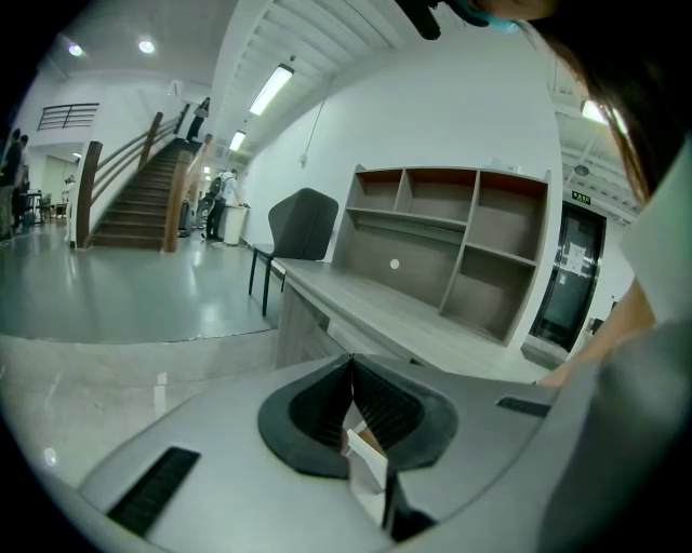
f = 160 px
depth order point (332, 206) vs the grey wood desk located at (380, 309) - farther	point (332, 206)
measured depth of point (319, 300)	51.9 centimetres
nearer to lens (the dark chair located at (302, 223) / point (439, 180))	point (439, 180)
